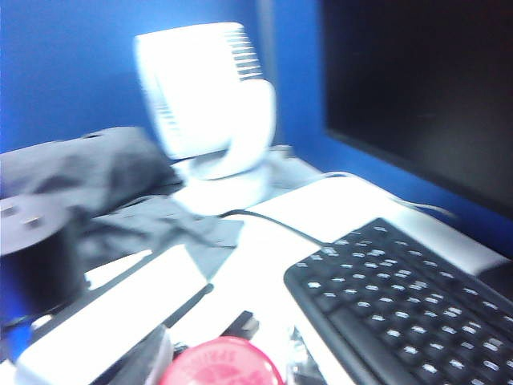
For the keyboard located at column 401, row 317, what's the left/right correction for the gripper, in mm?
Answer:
Right 126 mm
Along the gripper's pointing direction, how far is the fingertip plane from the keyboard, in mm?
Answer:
Roughly 151 mm
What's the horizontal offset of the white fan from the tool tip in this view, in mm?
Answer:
Left 67 mm
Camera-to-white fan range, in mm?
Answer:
Roughly 492 mm
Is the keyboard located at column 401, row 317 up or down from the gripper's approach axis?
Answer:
Down
